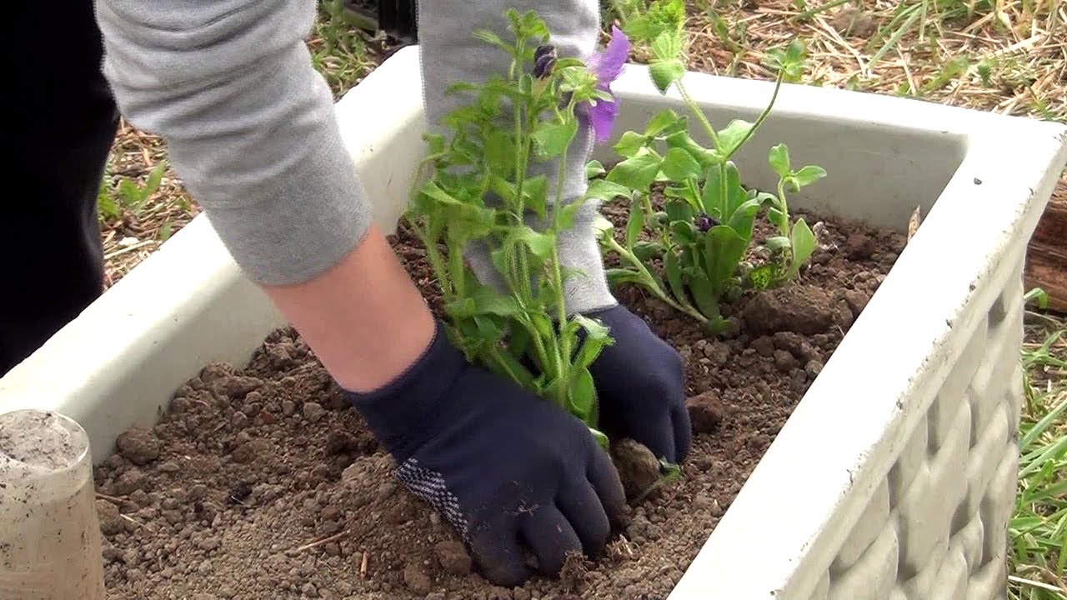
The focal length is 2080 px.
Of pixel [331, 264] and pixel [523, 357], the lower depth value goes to pixel [331, 264].
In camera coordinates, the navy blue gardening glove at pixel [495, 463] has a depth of 1.24 m.
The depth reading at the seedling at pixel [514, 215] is 1.26 m.
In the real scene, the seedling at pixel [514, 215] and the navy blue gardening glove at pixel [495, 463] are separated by 0.15 m, point to point.
